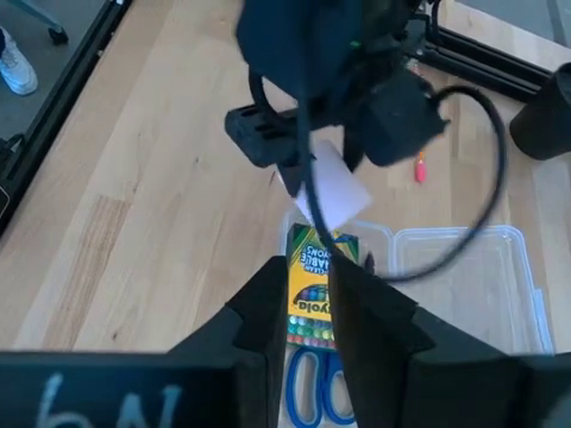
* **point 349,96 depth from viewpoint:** 10.6 inches
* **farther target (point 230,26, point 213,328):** point 230,26
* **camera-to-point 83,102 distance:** 16.4 inches
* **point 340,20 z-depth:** 7.2 inches
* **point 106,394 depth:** 1.3 inches
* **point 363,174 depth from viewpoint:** 19.5 inches
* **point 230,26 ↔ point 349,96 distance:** 13.1 inches
